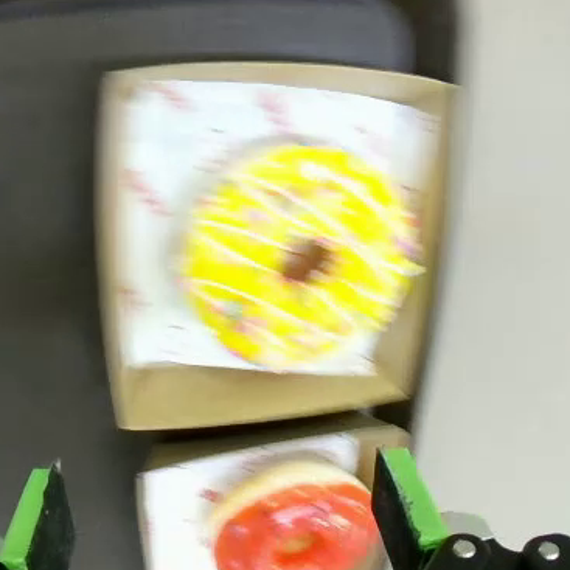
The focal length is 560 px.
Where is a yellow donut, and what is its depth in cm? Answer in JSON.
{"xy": [298, 266], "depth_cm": 22.9}
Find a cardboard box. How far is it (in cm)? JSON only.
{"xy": [157, 398], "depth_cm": 24.7}
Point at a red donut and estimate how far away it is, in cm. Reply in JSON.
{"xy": [292, 530], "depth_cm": 27.9}
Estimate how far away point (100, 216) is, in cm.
23.7
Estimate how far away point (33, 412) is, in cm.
26.5
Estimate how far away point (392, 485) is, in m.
0.130
